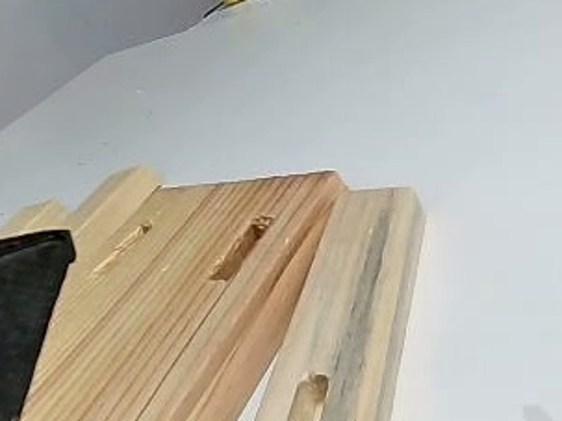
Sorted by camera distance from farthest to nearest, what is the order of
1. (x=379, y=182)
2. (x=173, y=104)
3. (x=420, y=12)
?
(x=173, y=104) > (x=420, y=12) > (x=379, y=182)

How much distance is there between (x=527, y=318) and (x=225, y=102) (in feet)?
1.21

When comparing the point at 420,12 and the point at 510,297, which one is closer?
the point at 510,297

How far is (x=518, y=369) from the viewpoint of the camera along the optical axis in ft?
0.49

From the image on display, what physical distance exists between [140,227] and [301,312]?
149 millimetres

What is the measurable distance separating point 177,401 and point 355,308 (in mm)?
65

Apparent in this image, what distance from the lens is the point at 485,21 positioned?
0.35 meters

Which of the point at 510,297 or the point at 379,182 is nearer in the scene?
the point at 510,297

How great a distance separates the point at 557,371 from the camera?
0.466ft

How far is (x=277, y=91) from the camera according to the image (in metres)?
0.44

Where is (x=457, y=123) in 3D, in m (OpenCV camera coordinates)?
(0.086, -0.043, 0.268)

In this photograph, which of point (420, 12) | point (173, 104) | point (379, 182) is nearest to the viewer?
point (379, 182)

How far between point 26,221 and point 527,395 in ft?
1.06

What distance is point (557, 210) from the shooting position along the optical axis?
18.6 centimetres

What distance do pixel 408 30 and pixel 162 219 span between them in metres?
0.23

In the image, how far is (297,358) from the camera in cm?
17.2

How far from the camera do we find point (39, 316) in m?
0.09

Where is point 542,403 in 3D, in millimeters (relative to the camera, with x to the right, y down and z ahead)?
(67, 50, 138)

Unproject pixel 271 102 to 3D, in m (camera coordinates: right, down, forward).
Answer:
(-0.006, -0.081, 0.426)

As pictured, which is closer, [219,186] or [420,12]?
[219,186]

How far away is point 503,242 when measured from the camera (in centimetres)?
18.9

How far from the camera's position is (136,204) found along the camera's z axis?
371 mm

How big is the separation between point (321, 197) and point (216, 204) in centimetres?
6.6
